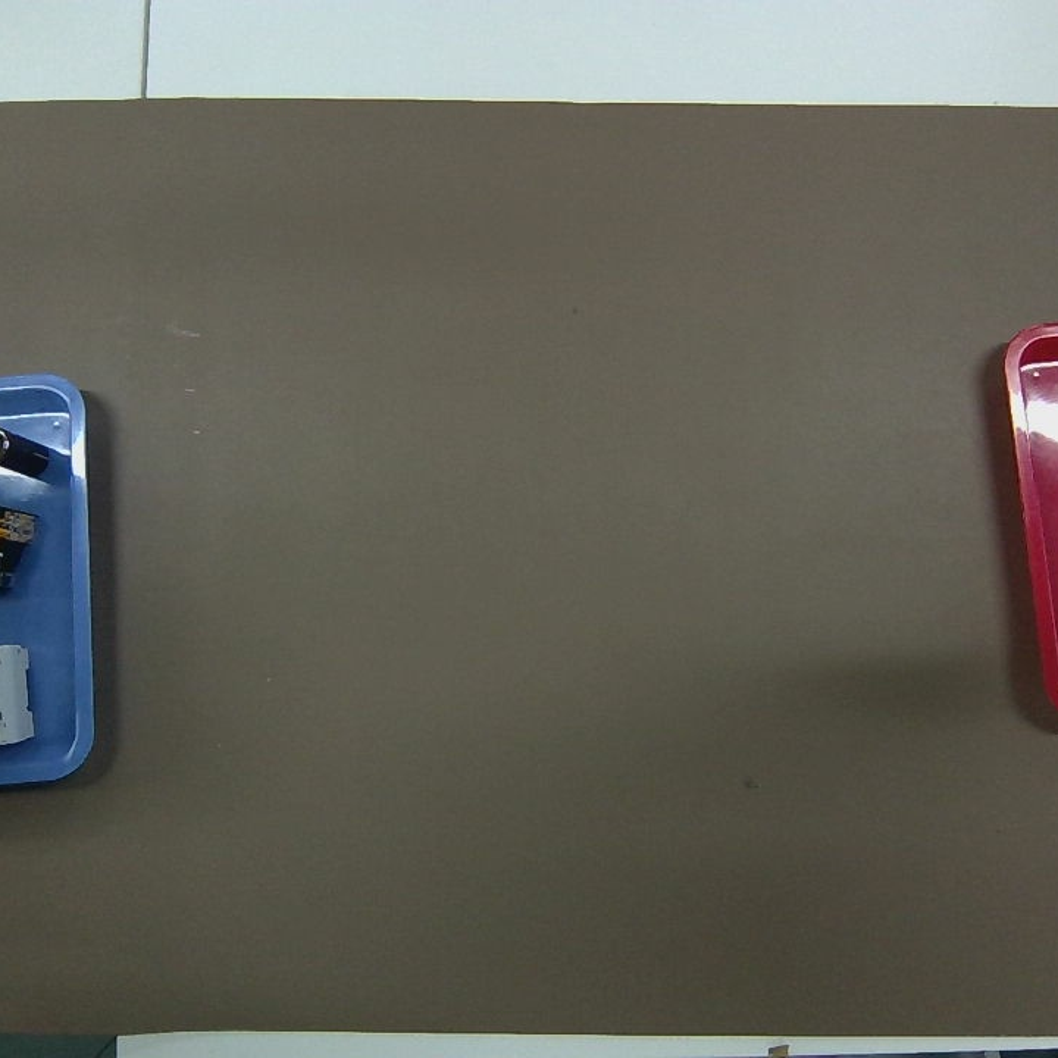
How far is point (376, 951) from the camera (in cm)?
81.7
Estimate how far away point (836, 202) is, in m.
0.89
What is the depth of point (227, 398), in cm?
87.2
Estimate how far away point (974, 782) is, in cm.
83.7
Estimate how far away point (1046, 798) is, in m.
0.83
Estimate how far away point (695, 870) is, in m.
0.83
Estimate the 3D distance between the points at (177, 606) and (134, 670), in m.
0.06
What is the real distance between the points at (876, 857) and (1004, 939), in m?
0.12
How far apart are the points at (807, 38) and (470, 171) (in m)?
0.33
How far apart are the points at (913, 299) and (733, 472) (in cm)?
22.1
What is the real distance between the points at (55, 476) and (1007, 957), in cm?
88.2
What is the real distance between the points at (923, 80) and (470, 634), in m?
0.64
